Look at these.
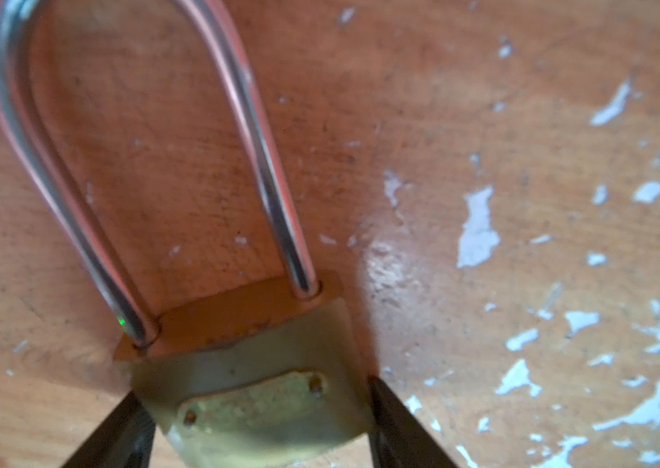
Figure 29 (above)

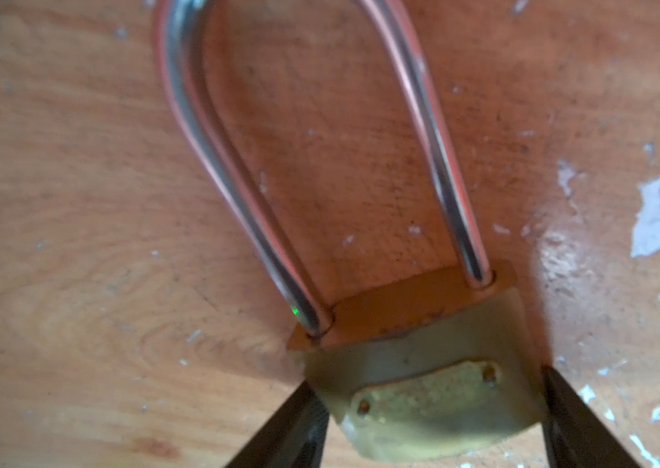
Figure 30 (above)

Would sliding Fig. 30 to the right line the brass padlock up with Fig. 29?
no
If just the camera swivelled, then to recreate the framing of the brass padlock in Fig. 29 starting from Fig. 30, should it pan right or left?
right
